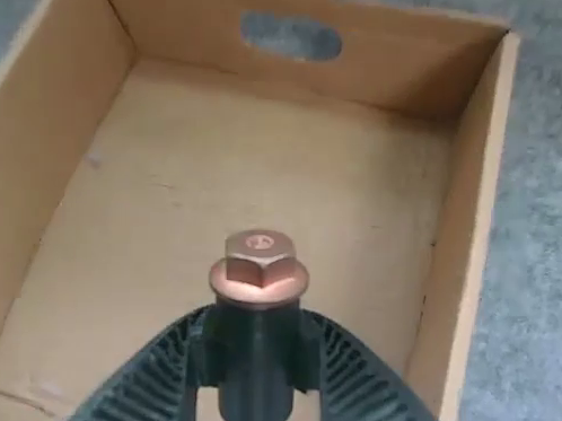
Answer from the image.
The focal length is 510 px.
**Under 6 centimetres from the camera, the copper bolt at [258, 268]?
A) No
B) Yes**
A

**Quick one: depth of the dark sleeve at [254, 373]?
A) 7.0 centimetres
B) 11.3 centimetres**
B

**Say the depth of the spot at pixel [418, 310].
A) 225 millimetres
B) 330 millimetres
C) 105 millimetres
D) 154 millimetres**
A

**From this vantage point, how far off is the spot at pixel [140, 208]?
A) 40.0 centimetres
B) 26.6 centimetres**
B

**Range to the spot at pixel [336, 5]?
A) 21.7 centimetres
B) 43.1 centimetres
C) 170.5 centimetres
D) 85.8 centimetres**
A

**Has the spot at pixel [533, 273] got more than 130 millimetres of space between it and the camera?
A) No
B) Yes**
B

